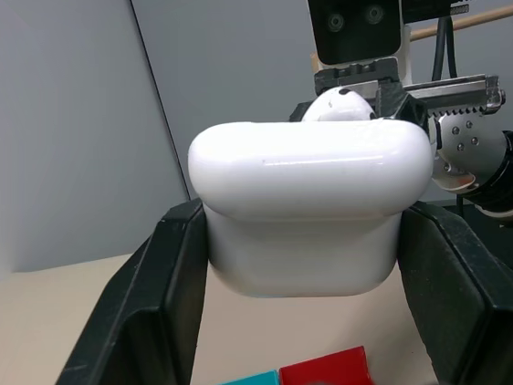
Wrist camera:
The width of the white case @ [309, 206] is 46mm.
